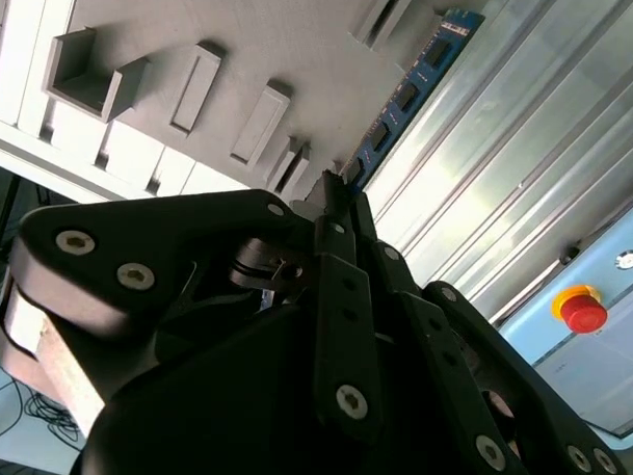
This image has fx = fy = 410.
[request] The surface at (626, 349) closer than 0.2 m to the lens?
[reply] no
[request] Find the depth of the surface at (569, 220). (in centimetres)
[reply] Depth: 32.3 cm.
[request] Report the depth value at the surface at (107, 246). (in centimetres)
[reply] Around 7.6 cm.
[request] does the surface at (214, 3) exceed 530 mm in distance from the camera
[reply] no
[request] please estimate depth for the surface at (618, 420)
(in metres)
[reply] Somewhere near 0.411 m.
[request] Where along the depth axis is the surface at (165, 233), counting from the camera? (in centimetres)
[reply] Estimated at 8.7 cm.
